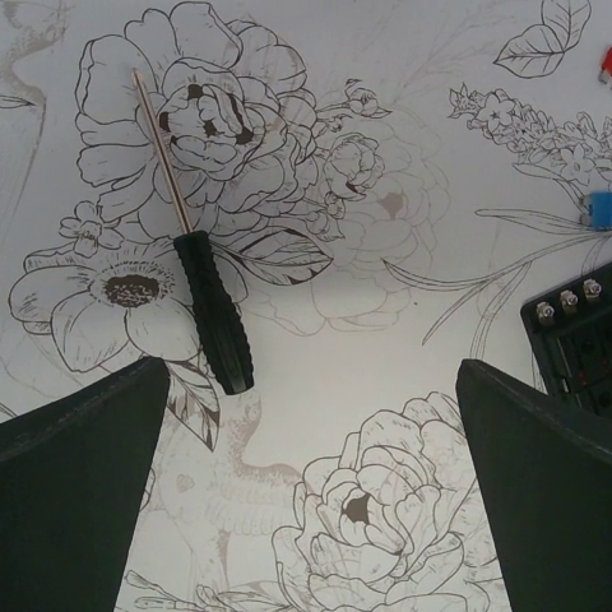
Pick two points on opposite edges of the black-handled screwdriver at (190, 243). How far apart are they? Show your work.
Real size ≈ 14.7 cm
Opposite edges: (133, 71), (240, 391)
Size in pixels = sqrt((240 - 133)^2 + (391 - 71)^2) = 337 px
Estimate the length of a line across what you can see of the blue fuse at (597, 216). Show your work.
Real size ≈ 2.0 cm
Opposite edges: (597, 193), (597, 230)
Size in pixels = 230 - 193 = 37 px
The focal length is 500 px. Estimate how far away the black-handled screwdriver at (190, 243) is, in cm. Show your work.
Distance = focal length * real size / size in pixels = 500 * 14.7 / 337 = 21.8 cm
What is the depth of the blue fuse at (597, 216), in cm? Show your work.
Distance = focal length * real size / size in pixels = 500 * 2.0 / 37 = 27.0 cm
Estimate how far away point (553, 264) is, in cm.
26.7
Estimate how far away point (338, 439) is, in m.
0.248
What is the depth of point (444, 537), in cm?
26.5
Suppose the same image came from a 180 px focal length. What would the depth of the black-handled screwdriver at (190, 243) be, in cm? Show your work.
Distance = focal length * real size / size in pixels = 180 * 14.7 / 337 = 7.9 cm
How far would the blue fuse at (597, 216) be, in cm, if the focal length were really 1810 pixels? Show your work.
Distance = focal length * real size / size in pixels = 1810 * 2.0 / 37 = 97.8 cm
